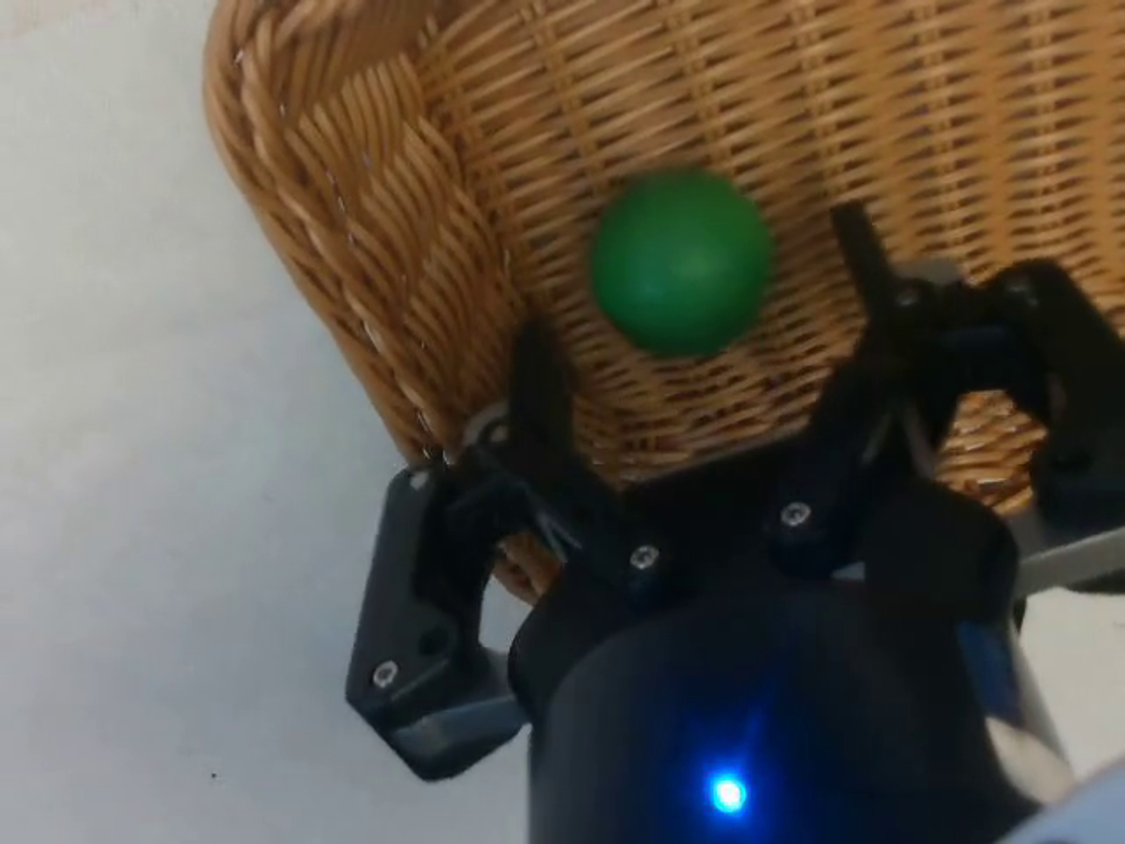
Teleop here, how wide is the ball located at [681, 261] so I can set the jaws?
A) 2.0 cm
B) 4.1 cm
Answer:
B)
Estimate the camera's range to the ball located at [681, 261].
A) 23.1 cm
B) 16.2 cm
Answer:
A)
